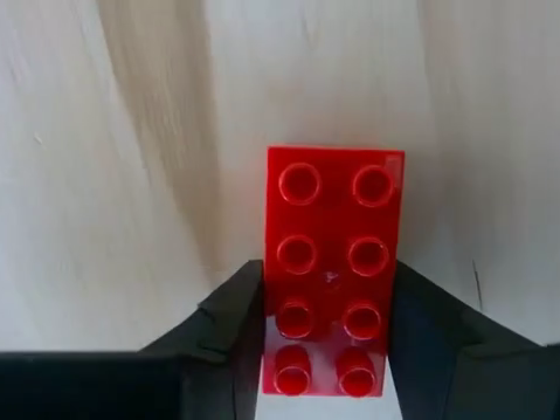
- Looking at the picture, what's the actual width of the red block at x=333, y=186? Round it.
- 1 inch.
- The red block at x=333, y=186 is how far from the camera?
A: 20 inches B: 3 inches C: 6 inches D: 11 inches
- B
